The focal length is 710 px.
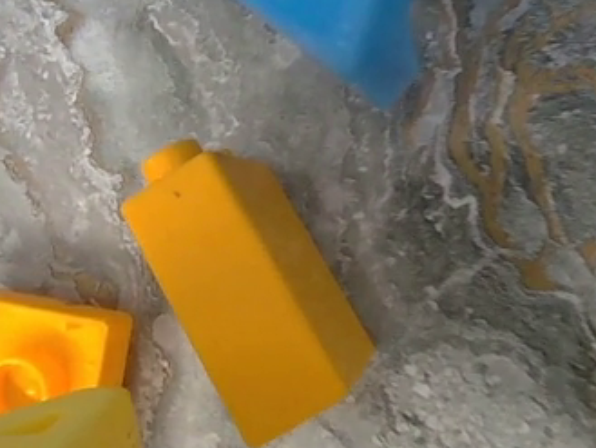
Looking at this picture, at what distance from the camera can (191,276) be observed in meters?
0.100

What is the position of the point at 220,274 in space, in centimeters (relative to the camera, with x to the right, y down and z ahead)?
(-1.0, 0.7, 9.9)

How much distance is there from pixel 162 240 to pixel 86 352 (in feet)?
0.113

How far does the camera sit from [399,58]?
0.090 meters

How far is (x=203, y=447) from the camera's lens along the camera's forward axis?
0.133 m

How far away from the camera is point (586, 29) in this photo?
0.116m

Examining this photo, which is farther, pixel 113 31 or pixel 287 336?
pixel 113 31

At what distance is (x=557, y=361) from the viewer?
0.389ft

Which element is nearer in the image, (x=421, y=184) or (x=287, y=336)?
(x=287, y=336)

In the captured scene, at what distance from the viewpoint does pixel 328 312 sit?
4.26 inches

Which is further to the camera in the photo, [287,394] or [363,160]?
[363,160]

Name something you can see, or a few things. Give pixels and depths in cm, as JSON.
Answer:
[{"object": "loose orange brick", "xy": [250, 292], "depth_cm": 9.8}]

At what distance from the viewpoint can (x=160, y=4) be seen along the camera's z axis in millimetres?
134

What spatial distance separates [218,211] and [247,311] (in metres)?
0.014

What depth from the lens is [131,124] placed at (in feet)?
0.444

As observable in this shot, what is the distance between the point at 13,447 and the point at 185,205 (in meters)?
0.035

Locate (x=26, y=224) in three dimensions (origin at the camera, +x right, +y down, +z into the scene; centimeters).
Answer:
(-5.1, 0.0, 14.0)

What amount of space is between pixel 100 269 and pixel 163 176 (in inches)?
1.66
